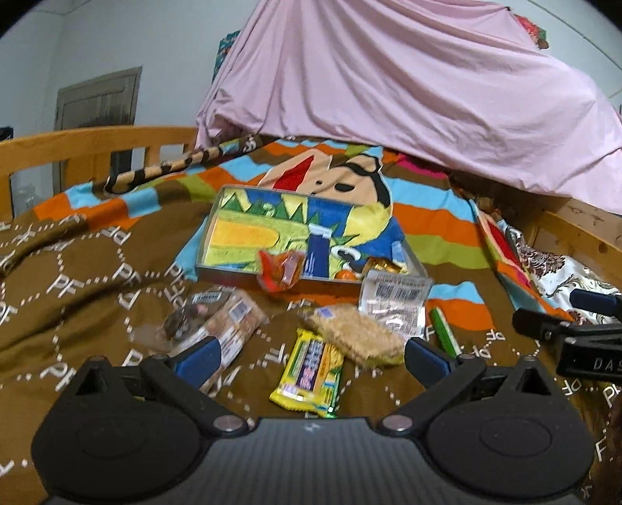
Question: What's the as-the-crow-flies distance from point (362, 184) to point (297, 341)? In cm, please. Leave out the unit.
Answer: 46.7

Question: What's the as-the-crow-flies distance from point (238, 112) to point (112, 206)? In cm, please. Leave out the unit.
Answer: 62.5

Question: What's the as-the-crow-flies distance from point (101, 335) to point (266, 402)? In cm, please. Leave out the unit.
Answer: 15.8

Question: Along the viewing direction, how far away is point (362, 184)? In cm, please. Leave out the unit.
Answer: 64.2

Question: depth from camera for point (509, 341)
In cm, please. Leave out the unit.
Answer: 32.8

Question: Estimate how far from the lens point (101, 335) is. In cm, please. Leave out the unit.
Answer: 19.9

